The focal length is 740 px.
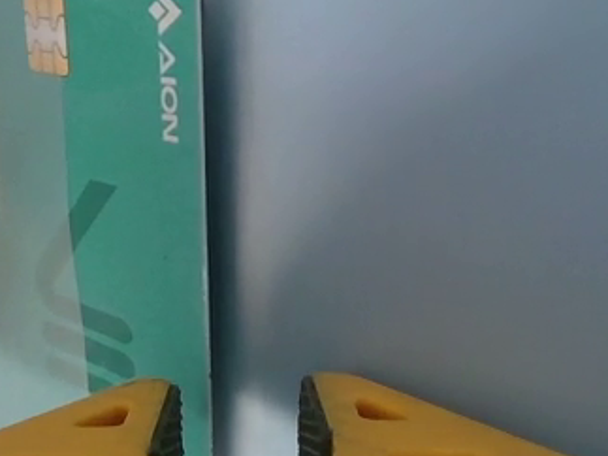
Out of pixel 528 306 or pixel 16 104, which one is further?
pixel 16 104

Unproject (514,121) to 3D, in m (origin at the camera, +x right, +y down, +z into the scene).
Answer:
(0.021, -0.011, 0.075)

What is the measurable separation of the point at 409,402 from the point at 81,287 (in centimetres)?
5.3

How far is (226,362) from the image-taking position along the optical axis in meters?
0.107

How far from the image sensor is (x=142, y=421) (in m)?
0.080

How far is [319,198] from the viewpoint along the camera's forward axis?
0.295 feet

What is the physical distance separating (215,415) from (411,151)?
0.053 m

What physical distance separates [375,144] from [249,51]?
0.019 meters

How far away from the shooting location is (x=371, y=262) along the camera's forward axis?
0.293ft

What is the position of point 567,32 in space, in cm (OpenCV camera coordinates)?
(2.4, -1.8, 7.0)

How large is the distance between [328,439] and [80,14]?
6.0 cm

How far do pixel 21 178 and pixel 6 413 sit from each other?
5.2cm

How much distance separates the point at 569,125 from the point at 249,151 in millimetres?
38

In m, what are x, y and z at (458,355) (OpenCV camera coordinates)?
(0.017, 0.014, 0.087)

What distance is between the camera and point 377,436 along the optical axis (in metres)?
0.078

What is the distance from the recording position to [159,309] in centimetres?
10.3

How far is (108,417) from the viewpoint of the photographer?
82mm

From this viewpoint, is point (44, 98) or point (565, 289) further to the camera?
point (44, 98)

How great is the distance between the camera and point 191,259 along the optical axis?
3.80 inches

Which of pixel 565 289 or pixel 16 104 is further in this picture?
pixel 16 104

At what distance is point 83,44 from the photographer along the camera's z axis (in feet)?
0.307
